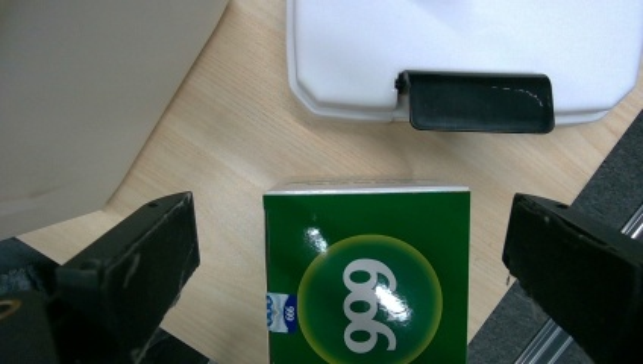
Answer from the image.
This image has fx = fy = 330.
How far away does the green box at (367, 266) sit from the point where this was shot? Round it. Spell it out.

Twelve centimetres

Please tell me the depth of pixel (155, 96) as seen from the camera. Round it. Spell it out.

Seventeen centimetres

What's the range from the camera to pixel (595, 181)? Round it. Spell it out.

Eighty-four centimetres

